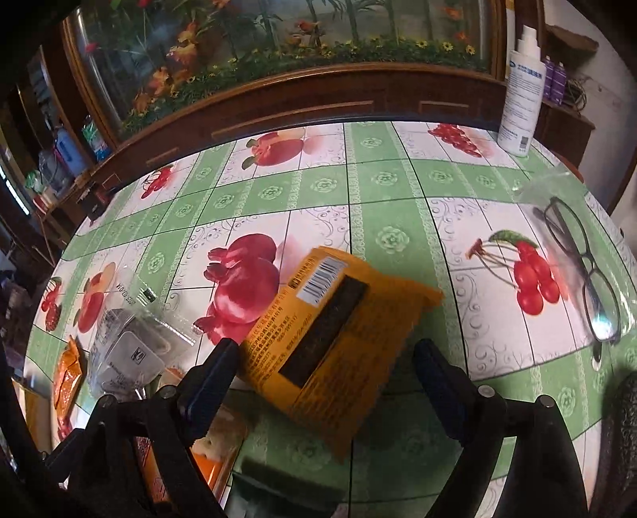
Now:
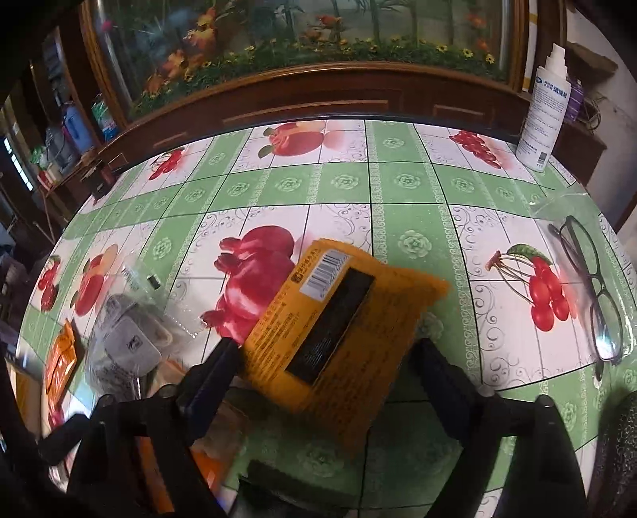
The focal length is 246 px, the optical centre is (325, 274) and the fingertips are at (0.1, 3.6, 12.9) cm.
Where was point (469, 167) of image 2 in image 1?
[448, 159]
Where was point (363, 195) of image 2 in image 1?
[341, 196]
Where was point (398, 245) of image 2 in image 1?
[376, 242]
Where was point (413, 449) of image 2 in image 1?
[401, 440]
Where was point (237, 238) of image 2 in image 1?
[224, 248]
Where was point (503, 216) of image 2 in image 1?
[484, 204]
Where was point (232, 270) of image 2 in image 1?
[220, 278]
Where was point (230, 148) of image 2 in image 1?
[216, 162]
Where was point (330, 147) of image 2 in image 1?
[309, 153]
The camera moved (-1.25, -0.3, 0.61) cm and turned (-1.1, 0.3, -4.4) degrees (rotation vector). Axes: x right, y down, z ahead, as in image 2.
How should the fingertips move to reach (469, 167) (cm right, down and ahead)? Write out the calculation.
Same point in image 1: (448, 159)
Lens distortion: too large to triangulate
Estimated depth: about 19.4 cm
Right of the camera: about 14.2 cm
Down from the camera: about -10.5 cm
From the fingertips = (right, down, depth) - fingertips = (14.2, -10.5, 19.4) - (0.1, 3.6, 12.9) = (14.1, -14.1, 6.5) cm
Between the fingers? no
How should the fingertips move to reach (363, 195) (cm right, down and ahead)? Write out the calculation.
Same point in image 1: (341, 196)
Lens distortion: small
With the camera's turn undone = (341, 196) rotated by (1.1, -0.3, 4.4) degrees = (346, 192)
Shift in x = 346 - 363 = -17 px
Pixels from centre = 346 - 325 = 21 px
Depth = (focal length * move right - pixels from centre * move ahead) / shift = (246 * (-1.25) - 21 * 0.61) / (-17) = (-307.5 - 12.81) / (-17) = -320.31 / (-17) = 18.8 cm
Right of the camera: about 3.1 cm
Down from the camera: about -6.4 cm
From the fingertips = (right, down, depth) - fingertips = (3.1, -6.4, 18.8) - (0.1, 3.6, 12.9) = (3.0, -10.0, 5.9) cm
Between the fingers? no
